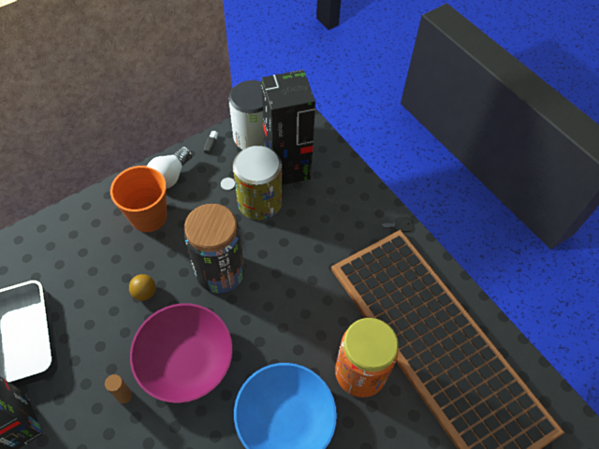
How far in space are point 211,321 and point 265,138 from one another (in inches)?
12.63

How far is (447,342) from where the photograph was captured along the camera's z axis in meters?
0.84

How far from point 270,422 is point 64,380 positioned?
11.85 inches

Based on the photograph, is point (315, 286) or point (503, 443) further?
point (315, 286)

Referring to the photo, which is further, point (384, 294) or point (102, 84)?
point (102, 84)

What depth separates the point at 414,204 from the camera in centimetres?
207.1

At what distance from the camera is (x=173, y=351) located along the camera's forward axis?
2.749 feet

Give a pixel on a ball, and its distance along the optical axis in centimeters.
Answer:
(142,287), 85.3 centimeters

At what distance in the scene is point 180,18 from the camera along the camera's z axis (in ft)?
3.99

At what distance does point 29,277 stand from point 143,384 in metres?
0.28

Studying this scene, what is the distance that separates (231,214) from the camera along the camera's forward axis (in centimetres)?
79.6

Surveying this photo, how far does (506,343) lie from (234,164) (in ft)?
1.57

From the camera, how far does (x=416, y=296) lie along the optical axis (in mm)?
878

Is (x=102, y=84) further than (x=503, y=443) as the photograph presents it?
Yes

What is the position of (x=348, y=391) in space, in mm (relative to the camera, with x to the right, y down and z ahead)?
(67, 229, 806)

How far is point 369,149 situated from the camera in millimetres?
2195

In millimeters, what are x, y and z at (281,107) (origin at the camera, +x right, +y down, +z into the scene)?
(-26, -168, 835)

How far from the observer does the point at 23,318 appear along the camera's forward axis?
2.817 ft

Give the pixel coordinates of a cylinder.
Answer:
(118,388)

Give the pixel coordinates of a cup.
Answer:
(141, 195)
